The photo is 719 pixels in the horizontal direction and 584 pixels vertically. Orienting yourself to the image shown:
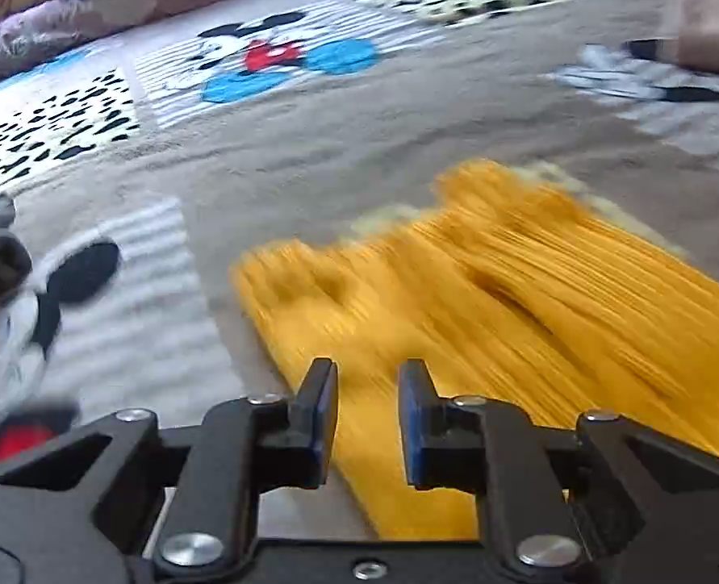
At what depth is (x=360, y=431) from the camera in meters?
0.21

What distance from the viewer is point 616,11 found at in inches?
22.19

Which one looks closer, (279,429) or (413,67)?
(279,429)

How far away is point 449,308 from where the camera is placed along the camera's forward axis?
0.833 ft

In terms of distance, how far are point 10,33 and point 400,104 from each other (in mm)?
886

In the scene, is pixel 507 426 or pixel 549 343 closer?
pixel 507 426

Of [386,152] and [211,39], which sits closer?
[386,152]

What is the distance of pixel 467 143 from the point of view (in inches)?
15.27

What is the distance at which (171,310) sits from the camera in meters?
0.30

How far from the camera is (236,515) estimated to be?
0.227 ft

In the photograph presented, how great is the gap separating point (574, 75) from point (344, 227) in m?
0.26

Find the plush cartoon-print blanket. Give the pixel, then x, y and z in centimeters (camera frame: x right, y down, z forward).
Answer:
(369, 135), at (0.7, -11.1, 41.8)

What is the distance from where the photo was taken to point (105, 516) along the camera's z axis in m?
0.07

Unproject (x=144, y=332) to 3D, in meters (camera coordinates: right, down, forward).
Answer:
(-0.109, 0.022, 0.293)

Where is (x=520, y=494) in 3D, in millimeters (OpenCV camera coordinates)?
(21, 27, 75)

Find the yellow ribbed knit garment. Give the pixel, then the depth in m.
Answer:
(538, 296), 0.234 m

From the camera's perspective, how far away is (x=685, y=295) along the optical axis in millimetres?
207

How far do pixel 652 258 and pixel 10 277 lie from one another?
0.38 metres
